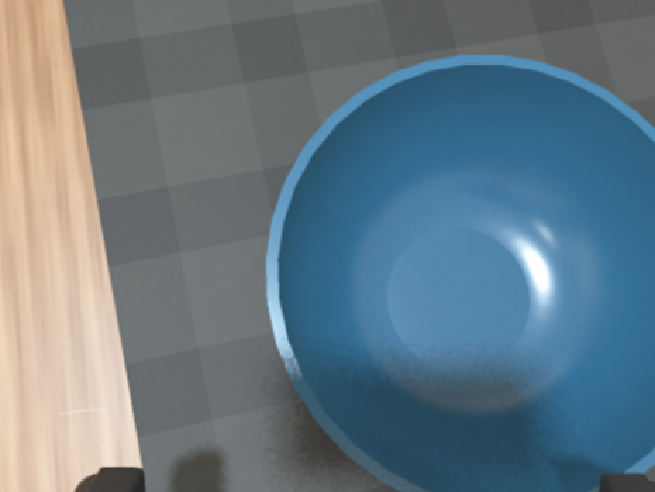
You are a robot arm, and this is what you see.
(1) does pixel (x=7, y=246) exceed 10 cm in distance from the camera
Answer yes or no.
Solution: Yes.
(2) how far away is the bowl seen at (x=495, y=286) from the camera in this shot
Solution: 22.6 cm.
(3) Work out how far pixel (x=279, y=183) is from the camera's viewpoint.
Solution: 23.4 cm.
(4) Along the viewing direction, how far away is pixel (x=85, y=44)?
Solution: 24.1 cm.
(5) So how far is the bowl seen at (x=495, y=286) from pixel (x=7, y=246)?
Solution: 16.1 cm.
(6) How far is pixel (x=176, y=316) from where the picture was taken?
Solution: 22.2 cm.
